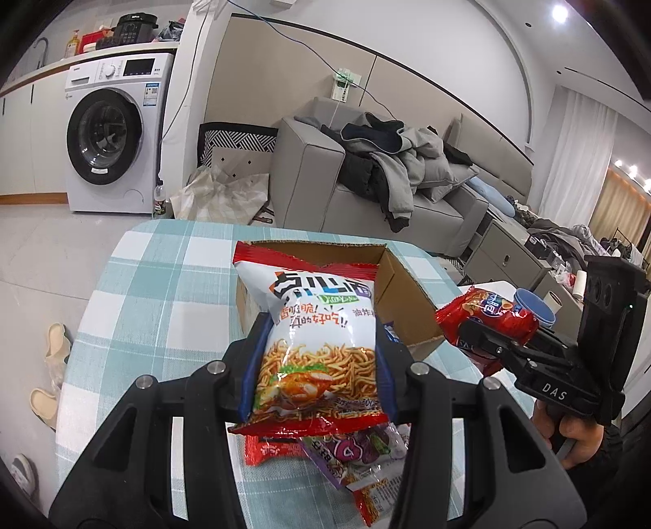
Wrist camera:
The depth at the surface at <337, 209> is 1.50m.
The estimated distance from the surface at <408, 102> to the surface at <157, 220> is 2.41m.
The distance from the surface at <308, 194> to the surface at <337, 209> is 0.23m.
